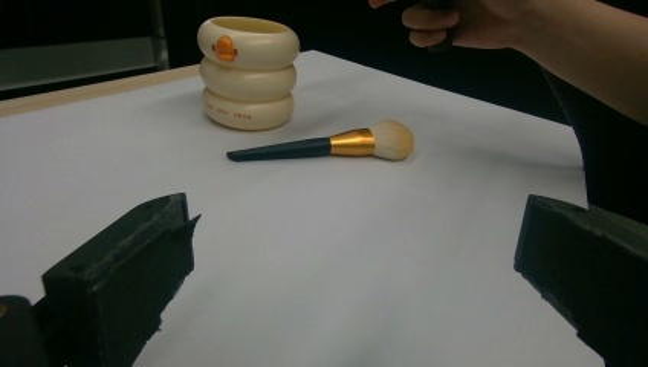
Q: Say how far the brush @ (x=329, y=146) is from the cup @ (x=246, y=72). (in m) Leave out the unit.
A: 0.107
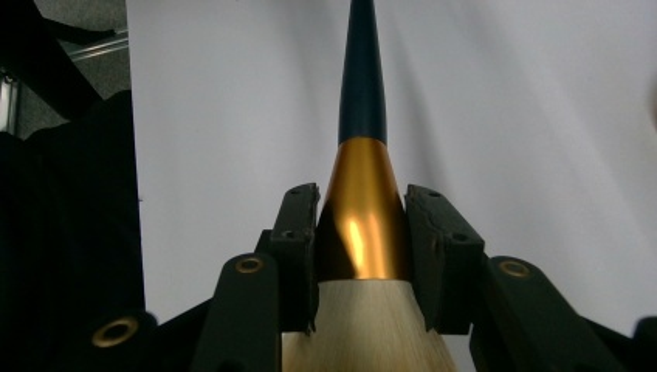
Q: Say how far the brush @ (x=361, y=192) is from the surface at (x=493, y=233). (in m) Leave out the unit.
A: 0.127
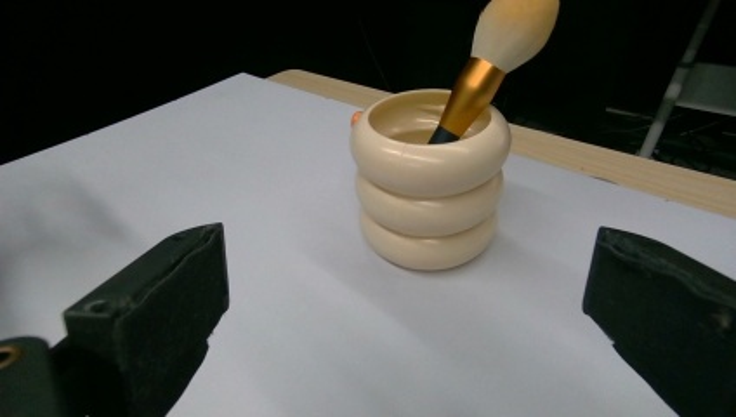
Q: Say how far the makeup brush @ (x=502, y=54) is from the surface at (x=551, y=219). (in m) Leave out the unit.
A: 0.137
